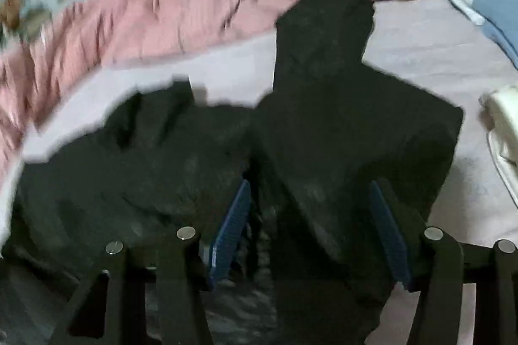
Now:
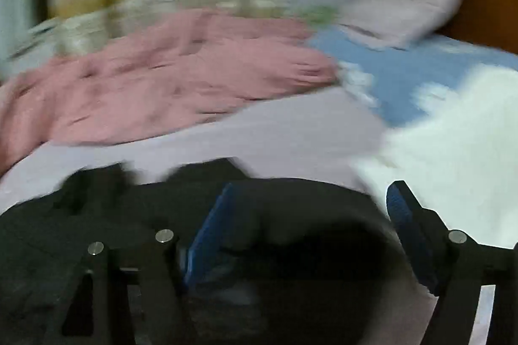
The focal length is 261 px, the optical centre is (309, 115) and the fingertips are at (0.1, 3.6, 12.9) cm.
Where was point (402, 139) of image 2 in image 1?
out of view
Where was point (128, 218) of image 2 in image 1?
[183, 155]
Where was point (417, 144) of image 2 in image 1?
out of view
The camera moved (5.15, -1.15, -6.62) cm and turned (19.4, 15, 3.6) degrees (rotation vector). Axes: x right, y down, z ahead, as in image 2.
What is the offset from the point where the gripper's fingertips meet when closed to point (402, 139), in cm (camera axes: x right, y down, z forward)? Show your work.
Same point in image 1: out of view, so can't triangulate
Depth by eye ≈ 26.5 cm
Right of the camera ≈ 9.9 cm
Down from the camera ≈ 2.6 cm
From the fingertips = (right, down, depth) - fingertips = (9.9, 2.6, 26.5) - (0.1, 3.6, 12.9) = (9.8, -1.0, 13.6) cm
Would the fingertips close on that exact spot? no
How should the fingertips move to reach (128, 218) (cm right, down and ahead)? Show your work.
Same point in image 1: (183, 155)
Lens distortion: too large to triangulate
Depth by eye ≈ 22.9 cm
Right of the camera ≈ -20.9 cm
Down from the camera ≈ 12.0 cm
From the fingertips = (right, down, depth) - fingertips = (-20.9, 12.0, 22.9) - (0.1, 3.6, 12.9) = (-21.0, 8.4, 10.0) cm
Would the fingertips close on that exact spot? no
